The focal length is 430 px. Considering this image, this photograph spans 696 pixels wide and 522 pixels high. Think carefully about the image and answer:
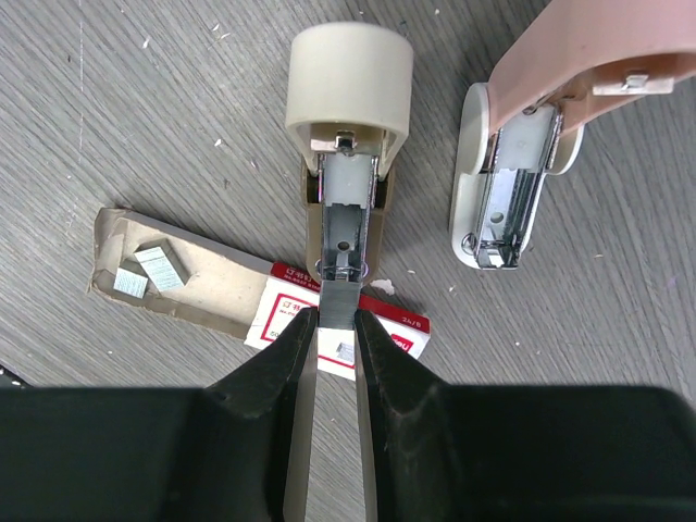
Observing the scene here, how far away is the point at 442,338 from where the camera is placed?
0.190 meters

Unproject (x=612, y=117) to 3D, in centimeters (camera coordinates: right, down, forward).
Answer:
(8.5, -4.6, 13.2)

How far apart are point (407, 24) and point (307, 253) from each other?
0.080 m

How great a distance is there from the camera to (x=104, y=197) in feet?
0.514

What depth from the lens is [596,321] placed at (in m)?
0.180

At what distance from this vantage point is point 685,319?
6.97 inches

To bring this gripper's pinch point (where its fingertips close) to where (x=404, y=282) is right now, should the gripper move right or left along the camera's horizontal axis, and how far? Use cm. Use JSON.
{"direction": "right", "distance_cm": 2.7}

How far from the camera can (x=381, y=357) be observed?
0.098m

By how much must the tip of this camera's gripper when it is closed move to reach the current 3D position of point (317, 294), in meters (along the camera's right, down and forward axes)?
(-0.007, -0.007, 0.015)

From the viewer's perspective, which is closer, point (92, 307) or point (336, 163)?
point (336, 163)

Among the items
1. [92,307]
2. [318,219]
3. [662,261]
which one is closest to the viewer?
[318,219]

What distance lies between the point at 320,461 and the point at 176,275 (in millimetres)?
148

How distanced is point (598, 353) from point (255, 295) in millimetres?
155

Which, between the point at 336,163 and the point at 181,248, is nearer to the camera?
the point at 336,163

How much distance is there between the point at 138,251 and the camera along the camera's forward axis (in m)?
0.164

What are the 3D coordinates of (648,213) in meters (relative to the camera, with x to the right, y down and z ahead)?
(0.109, -0.019, 0.150)

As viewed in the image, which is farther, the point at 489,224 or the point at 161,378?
the point at 161,378

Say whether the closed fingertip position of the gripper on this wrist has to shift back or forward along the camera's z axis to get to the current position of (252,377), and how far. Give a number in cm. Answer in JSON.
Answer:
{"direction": "back", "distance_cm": 6.4}

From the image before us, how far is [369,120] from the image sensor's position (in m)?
0.067

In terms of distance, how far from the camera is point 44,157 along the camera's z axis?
0.149 metres

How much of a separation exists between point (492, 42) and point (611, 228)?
0.268ft

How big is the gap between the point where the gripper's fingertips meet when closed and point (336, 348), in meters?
0.033

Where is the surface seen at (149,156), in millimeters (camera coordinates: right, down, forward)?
(-67, -38, 147)

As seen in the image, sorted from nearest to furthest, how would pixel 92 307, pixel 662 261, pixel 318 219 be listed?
pixel 318 219, pixel 662 261, pixel 92 307

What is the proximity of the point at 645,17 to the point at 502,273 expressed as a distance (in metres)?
0.117

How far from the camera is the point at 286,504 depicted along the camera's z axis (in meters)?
0.074

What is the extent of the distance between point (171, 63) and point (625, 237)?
0.167 metres
